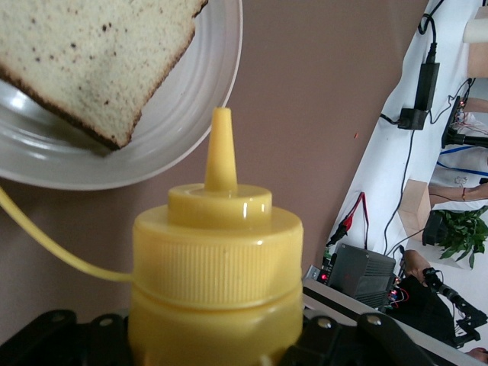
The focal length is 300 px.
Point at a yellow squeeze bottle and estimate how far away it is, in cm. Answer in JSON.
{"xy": [216, 301], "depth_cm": 7.7}
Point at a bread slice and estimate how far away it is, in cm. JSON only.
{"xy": [90, 59], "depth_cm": 15.4}
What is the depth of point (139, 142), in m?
0.194
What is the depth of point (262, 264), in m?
0.081
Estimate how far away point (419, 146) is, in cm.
85.2
